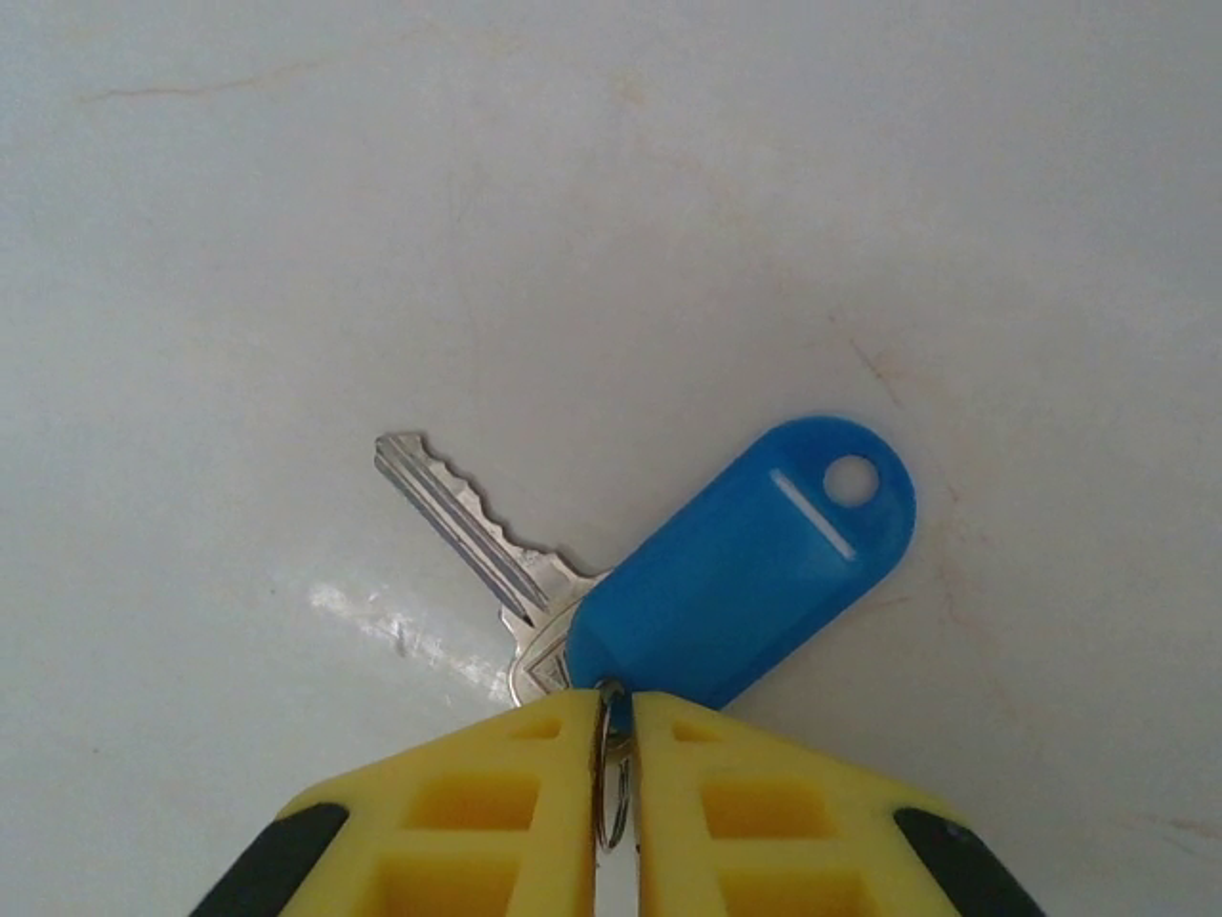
Input: How much length does the blue plastic tag have? Report lengths in centimeters. Return JSON.
Output: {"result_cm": 4.3}
Input: Let's figure out how wide the blue plastic tag is. Report lengths in centimeters. Return JSON.
Output: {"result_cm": 2.1}
Input: How much distance separates the camera from the silver key? Report lengths in centimeters. Return JSON.
Output: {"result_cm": 10.0}
